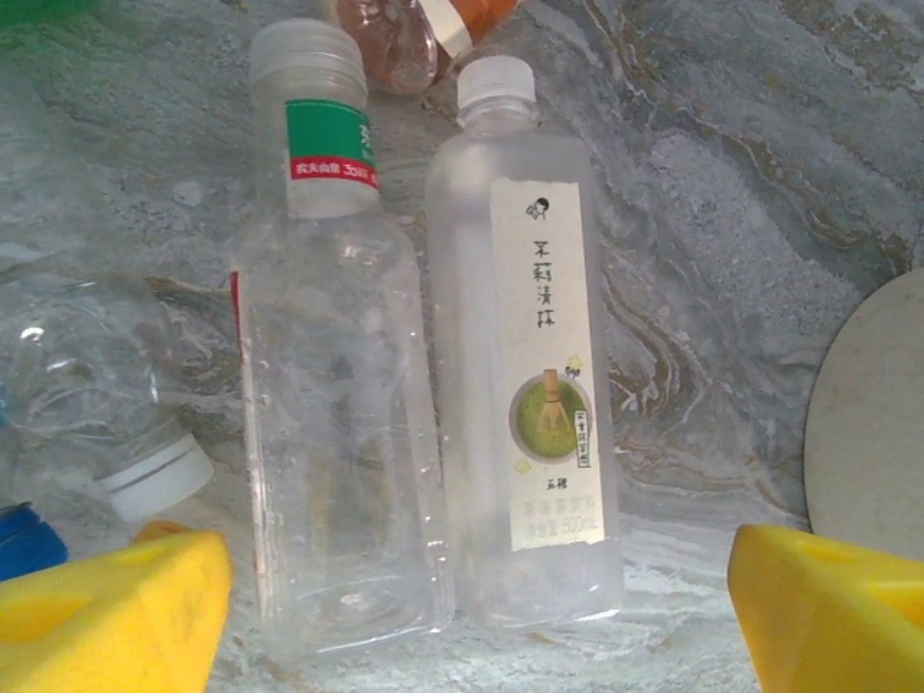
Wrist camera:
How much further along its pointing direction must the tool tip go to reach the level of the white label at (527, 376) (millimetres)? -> 97
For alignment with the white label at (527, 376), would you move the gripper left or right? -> right
